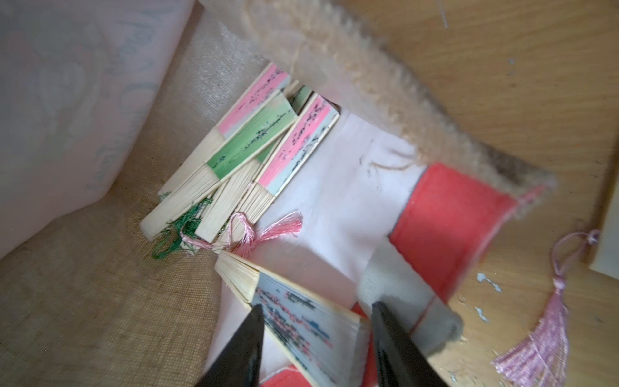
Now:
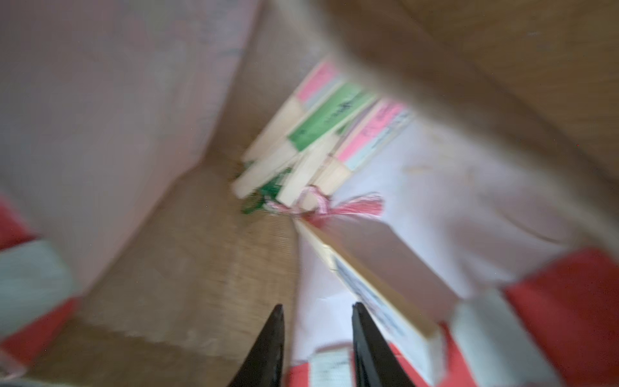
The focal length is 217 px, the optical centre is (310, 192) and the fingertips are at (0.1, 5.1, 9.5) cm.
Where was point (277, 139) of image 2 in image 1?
[196, 167]
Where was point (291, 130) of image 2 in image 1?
[211, 156]
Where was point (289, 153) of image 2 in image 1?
[209, 181]
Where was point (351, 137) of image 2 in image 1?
[271, 162]
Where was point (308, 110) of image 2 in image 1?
[228, 138]
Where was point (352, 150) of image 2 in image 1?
[273, 174]
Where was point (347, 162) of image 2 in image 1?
[269, 186]
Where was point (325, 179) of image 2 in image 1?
[249, 206]
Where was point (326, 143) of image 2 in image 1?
[247, 170]
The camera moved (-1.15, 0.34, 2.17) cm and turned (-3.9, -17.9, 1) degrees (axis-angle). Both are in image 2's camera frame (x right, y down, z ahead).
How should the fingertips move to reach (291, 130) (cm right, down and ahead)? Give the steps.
In image 1: (211, 156)
Lens distortion: small, but non-square pixels can throw off triangulation
Depth ≈ 22.0 cm
Right of the camera ≈ -1.9 cm
Down from the camera ≈ -5.9 cm
From the fingertips = (right, down, depth) − fingertips = (-1.9, -5.9, 22.0) − (0.1, 5.1, 9.5) = (-2.0, -11.0, 12.5) cm
Between the fingers? no
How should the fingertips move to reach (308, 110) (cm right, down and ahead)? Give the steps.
In image 1: (228, 138)
Lens distortion: small, but non-square pixels can throw off triangulation
Depth ≈ 20.7 cm
Right of the camera ≈ -0.2 cm
Down from the camera ≈ -7.3 cm
From the fingertips = (right, down, depth) − fingertips = (-0.2, -7.3, 20.7) − (0.1, 5.1, 9.5) = (-0.3, -12.4, 11.2) cm
Between the fingers? no
